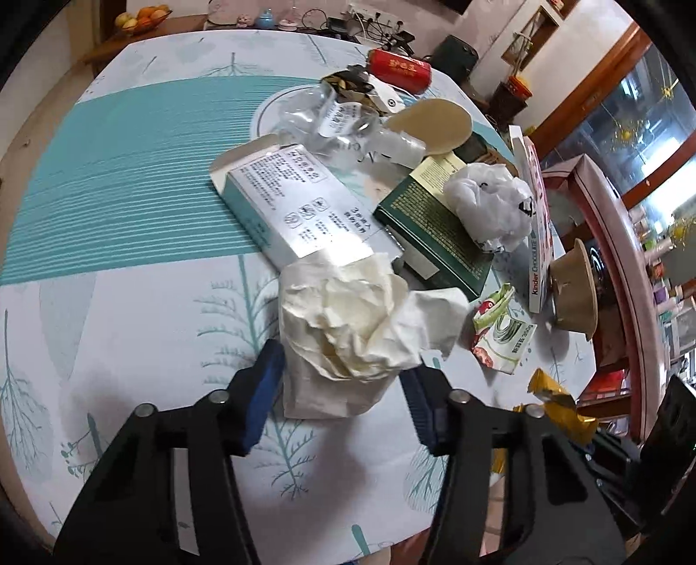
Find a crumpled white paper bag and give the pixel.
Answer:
(352, 330)

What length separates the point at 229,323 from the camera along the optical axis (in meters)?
0.131

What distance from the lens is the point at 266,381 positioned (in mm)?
89

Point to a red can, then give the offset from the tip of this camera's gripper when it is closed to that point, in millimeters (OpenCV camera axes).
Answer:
(400,70), offset (75, -298, 130)

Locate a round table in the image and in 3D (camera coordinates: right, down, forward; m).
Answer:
(131, 209), at (-0.139, -0.044, 0.132)

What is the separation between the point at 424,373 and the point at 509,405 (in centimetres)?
14.4

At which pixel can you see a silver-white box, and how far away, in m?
(291, 204), 0.139 m

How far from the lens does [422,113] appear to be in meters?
0.171

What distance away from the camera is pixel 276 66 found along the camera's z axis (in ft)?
0.822

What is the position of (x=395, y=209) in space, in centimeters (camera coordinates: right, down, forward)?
(3.0, -3.8, 14.8)

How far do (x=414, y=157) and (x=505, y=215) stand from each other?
0.275ft

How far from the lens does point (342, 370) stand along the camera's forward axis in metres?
0.095

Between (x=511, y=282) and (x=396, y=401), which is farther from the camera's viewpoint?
(x=511, y=282)

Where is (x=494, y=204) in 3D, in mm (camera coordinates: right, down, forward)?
(86, -41, 130)

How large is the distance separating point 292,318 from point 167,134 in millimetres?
194

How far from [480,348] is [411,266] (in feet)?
0.266

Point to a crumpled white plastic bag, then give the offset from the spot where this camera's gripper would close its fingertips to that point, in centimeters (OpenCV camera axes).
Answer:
[491, 204], offset (8.4, -7.5, 0.0)

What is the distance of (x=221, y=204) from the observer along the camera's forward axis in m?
0.155

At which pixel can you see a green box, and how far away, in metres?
(435, 235), 0.151 metres

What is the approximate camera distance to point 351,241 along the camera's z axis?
14.0 cm

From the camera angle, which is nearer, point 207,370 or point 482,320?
point 207,370

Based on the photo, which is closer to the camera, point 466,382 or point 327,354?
point 327,354

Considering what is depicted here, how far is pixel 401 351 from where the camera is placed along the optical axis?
0.296 ft
